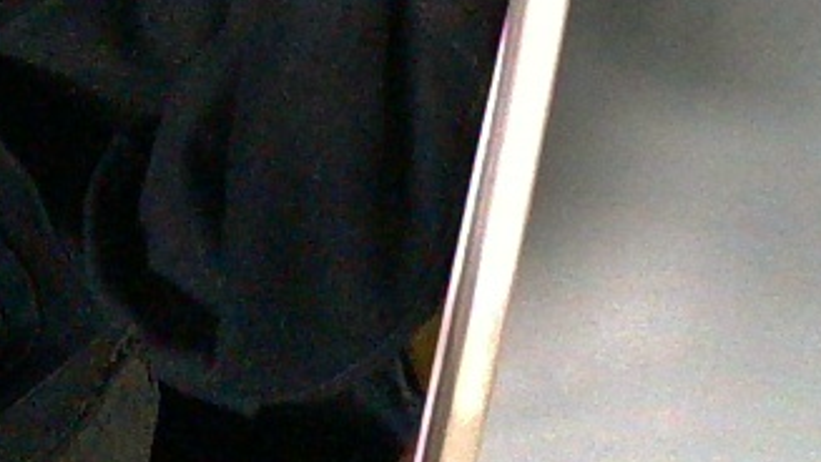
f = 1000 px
> How far is the garment at x=101, y=3 in front of your fingers, counting only the gripper's forward direction? Tell me briefly.
17.0 centimetres or so.
> Side of the garment at x=101, y=3 with respect to the end effector: left or right? Tell me briefly.
Easy: left.
